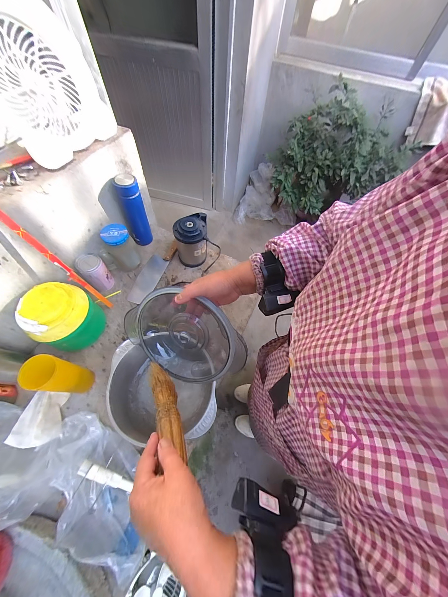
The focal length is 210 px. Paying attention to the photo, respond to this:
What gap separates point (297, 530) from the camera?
0.219 metres

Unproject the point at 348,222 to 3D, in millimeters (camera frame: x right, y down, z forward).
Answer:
(167, -102, 275)

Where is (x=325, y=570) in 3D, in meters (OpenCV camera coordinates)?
(0.096, 0.256, 0.194)

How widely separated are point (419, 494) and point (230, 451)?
1123 millimetres

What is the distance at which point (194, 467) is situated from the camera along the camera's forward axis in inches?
38.88

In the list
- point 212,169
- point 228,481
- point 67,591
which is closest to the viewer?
point 67,591

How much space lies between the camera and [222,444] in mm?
1044

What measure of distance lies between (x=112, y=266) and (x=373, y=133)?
140.3 centimetres

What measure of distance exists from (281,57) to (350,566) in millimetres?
2061

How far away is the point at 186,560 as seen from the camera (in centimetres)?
18.3

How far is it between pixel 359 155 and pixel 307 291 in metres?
1.259

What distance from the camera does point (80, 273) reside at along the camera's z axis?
0.566m

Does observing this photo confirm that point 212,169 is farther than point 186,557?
Yes

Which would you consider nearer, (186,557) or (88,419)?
(186,557)

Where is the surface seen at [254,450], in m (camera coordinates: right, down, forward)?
(0.152, 0.768, 1.040)

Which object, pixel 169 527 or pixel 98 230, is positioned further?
pixel 98 230

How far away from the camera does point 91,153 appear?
515mm

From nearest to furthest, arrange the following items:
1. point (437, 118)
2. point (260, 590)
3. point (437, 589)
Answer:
point (437, 589) → point (260, 590) → point (437, 118)

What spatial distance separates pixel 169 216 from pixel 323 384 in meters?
2.018

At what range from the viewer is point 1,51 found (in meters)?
0.386

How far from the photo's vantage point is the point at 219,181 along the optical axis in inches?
66.66

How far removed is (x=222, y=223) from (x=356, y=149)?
1.007 metres

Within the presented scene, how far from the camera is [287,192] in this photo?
4.265ft
